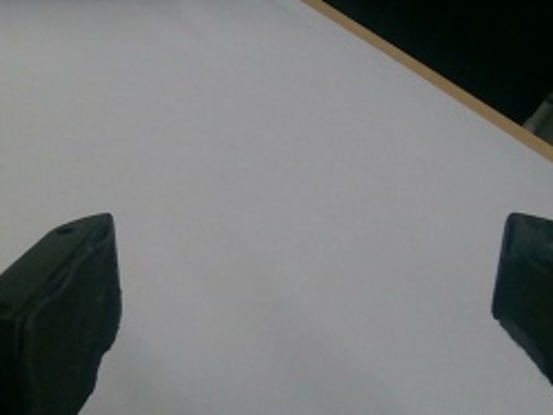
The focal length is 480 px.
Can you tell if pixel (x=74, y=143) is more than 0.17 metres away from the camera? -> yes
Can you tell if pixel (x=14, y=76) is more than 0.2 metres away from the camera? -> yes
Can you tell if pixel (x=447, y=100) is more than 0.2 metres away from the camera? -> yes
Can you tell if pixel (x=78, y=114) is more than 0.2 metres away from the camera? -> yes
